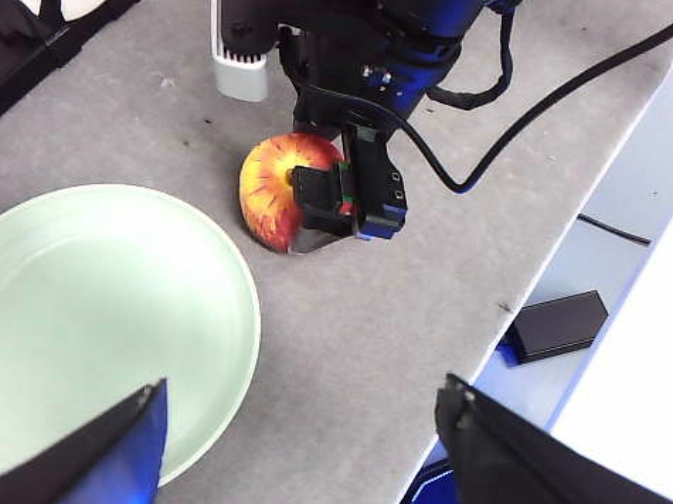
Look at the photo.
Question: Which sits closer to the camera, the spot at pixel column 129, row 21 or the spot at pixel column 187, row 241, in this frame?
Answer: The spot at pixel column 187, row 241

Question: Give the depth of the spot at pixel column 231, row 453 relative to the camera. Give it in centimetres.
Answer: 37.5 centimetres

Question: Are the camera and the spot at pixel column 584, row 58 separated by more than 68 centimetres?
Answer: No

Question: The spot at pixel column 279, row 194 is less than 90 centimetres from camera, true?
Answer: Yes

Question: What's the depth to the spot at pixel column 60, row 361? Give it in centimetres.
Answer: 39.1 centimetres

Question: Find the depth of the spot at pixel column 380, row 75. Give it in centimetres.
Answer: 32.1 centimetres

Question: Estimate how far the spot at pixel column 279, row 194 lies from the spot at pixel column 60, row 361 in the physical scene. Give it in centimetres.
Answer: 17.1 centimetres

